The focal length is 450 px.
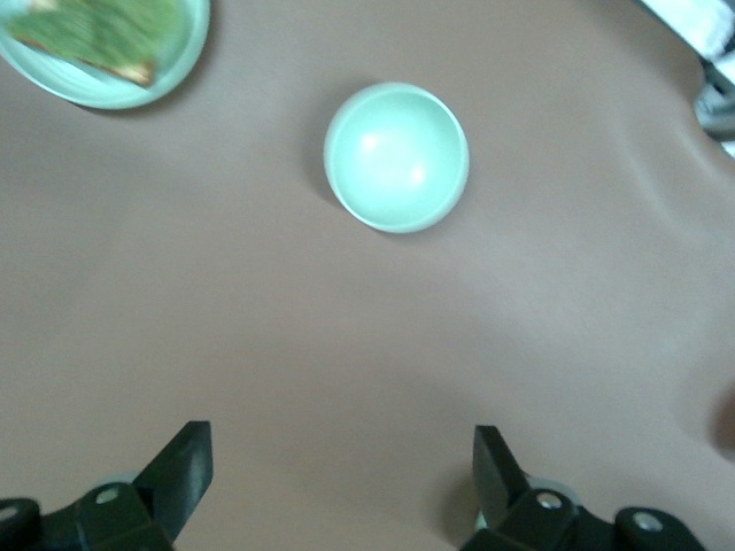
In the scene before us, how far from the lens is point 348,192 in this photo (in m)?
0.45

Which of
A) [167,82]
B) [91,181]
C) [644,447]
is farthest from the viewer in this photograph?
[644,447]

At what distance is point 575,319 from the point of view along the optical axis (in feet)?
1.78

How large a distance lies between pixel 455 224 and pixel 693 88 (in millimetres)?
306

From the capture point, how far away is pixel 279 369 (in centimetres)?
51.8

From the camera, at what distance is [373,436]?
549 millimetres

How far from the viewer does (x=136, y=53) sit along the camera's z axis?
405mm

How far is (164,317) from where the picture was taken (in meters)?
0.49

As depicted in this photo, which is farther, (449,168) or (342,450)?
(342,450)

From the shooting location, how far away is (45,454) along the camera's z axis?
51.2 centimetres

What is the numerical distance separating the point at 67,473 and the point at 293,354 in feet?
1.00

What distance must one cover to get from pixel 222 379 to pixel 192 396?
0.134ft

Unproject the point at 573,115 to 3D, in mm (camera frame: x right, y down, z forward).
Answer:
(224, -183, 488)

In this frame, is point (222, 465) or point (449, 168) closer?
point (449, 168)

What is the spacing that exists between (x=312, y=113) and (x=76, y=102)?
22.2cm

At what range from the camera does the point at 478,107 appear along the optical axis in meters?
0.48

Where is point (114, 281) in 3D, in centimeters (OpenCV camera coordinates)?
(-27.8, 0.1, 47.8)
